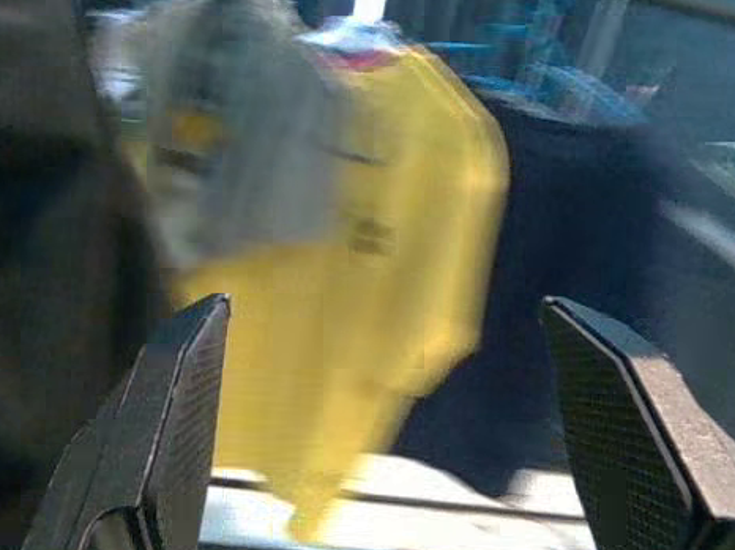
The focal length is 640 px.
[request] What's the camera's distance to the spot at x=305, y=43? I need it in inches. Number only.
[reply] 18.8
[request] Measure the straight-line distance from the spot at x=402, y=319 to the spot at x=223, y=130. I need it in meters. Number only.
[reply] 0.220
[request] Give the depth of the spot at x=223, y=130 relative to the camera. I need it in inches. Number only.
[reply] 20.7
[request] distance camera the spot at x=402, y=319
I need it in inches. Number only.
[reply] 20.8
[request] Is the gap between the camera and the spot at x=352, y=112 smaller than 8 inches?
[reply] No
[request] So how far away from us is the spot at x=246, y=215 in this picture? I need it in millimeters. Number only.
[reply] 539
